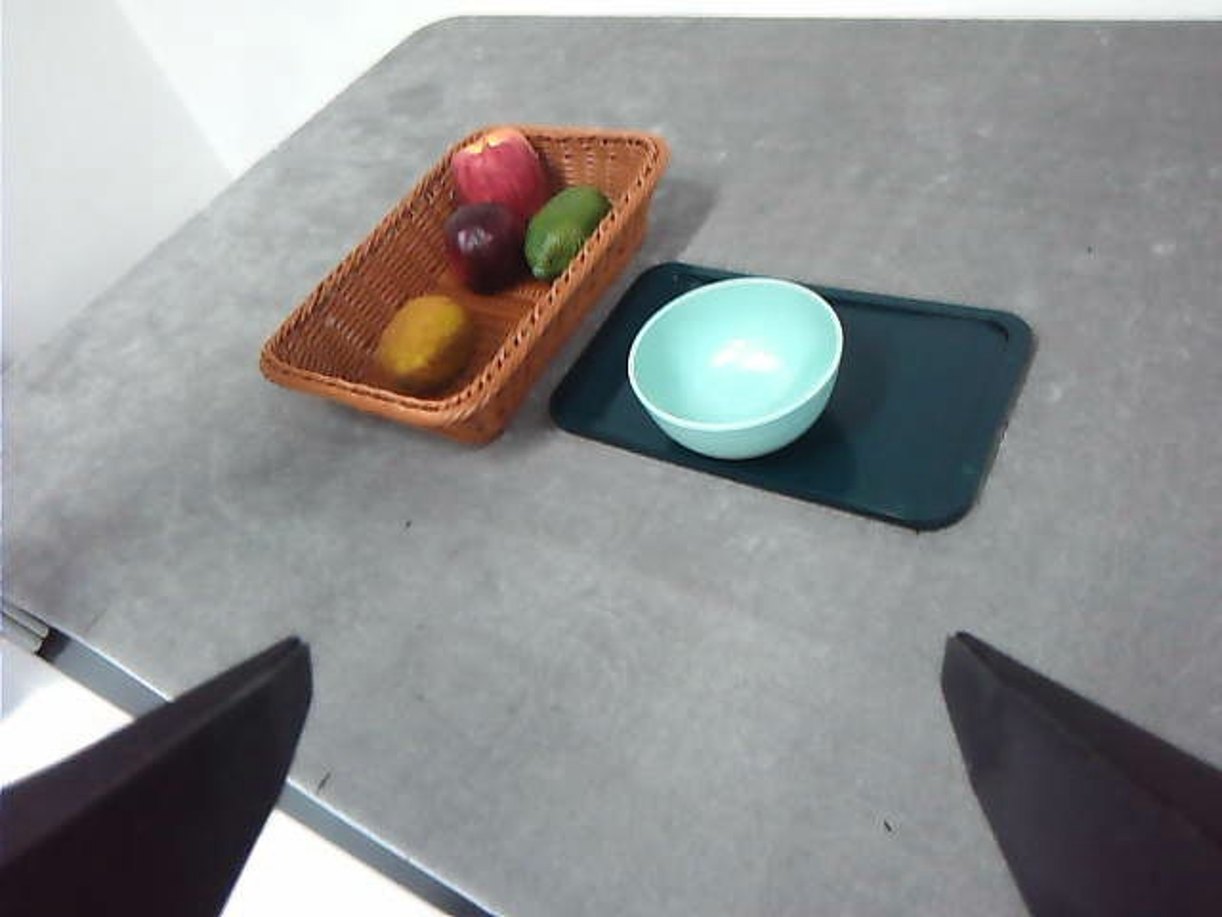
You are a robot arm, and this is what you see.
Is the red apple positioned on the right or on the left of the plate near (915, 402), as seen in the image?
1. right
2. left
2.
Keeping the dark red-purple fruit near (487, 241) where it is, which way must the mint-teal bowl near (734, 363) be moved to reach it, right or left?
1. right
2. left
2.
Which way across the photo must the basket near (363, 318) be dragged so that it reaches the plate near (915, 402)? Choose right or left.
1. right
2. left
1.
